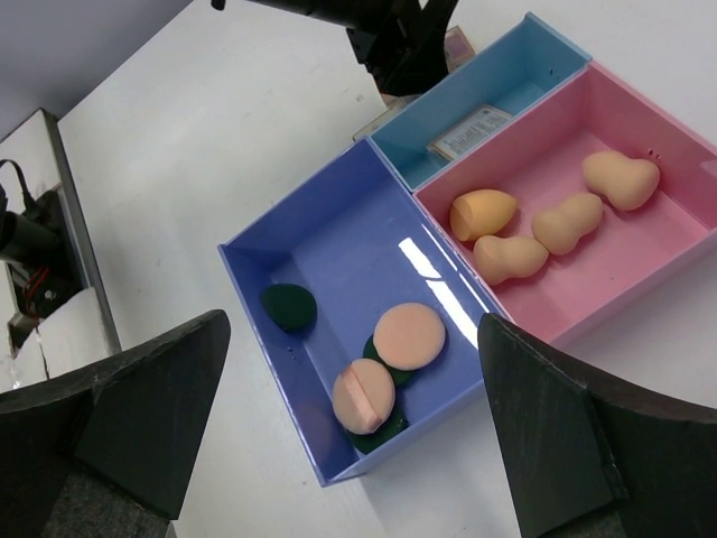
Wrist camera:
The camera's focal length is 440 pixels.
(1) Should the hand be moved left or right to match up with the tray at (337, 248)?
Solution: Left
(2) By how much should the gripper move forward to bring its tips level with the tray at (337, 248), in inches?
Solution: 8.3 inches
